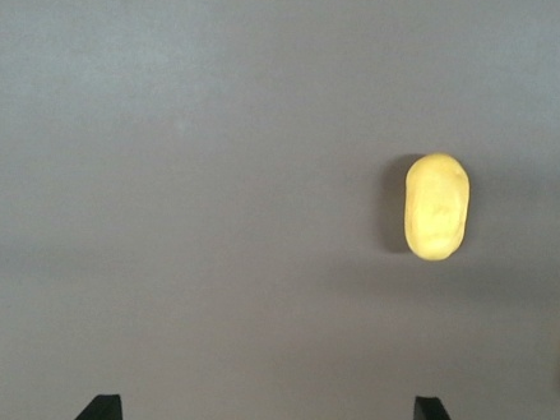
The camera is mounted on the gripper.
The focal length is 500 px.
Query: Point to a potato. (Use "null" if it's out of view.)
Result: (435, 208)
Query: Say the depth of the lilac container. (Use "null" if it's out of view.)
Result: null
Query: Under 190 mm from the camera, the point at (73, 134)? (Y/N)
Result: N
